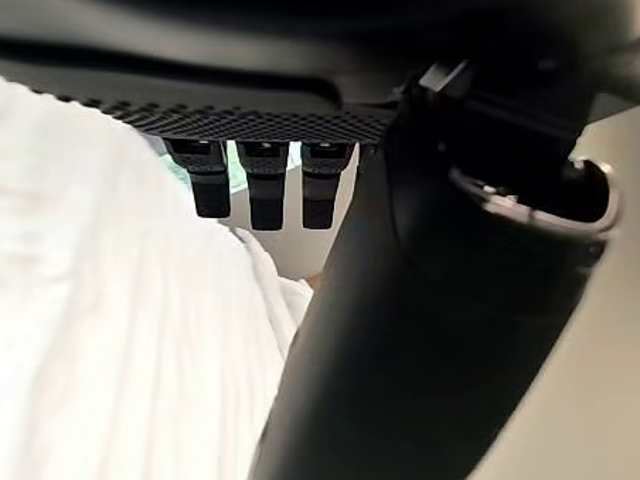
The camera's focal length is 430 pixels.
> camera distance: pixel [465, 460] less than pixel [398, 13]? (Y/N)
N
> Please tell me the depth of pixel [380, 357] as seen from the camera. Reply in plain English.
Estimated at 0.072 m.
> What distance separates pixel [405, 343] from the camera? Reply in plain English.
I'd say 0.070 m.
> For this image, is pixel [383, 407] less than 0.05 m away from the camera? (Y/N)
N
> what is distance of pixel [418, 237] to the camera
Reply in plain English.
0.064 m from the camera.
